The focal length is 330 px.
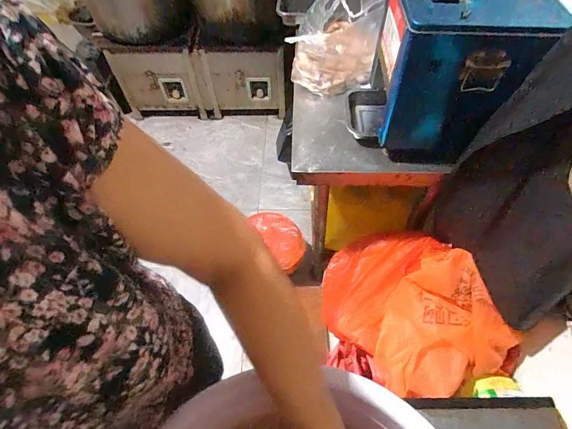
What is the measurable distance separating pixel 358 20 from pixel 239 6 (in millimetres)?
1065

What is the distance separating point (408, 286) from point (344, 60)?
703mm

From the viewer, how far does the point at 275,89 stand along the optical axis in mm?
2128

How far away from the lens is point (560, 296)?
0.720 meters

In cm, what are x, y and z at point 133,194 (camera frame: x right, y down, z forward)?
(-12.8, -1.7, 28.7)

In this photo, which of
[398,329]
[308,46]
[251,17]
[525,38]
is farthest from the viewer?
[251,17]

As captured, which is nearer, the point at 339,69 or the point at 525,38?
the point at 525,38

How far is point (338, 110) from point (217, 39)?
1436 mm

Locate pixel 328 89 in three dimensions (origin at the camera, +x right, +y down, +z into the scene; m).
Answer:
(0.128, -0.369, 0.982)

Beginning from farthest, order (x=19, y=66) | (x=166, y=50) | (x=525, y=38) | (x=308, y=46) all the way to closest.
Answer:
(x=166, y=50) > (x=308, y=46) > (x=525, y=38) > (x=19, y=66)

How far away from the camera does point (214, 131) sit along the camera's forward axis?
7.255 feet

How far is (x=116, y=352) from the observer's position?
0.755ft

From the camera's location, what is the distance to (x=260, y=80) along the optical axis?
211.0cm

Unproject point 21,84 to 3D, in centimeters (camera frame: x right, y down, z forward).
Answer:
(-13.1, -6.4, 17.2)

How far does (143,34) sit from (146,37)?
0.025 m

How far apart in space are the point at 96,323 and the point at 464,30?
0.720 metres

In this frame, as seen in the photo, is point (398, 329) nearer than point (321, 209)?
Yes

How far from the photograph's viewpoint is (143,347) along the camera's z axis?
0.822 ft

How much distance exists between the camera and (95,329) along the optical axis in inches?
8.32

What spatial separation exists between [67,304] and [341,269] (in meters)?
0.928

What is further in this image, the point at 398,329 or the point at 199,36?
the point at 199,36

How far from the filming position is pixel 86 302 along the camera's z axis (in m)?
0.213

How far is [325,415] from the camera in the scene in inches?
12.44
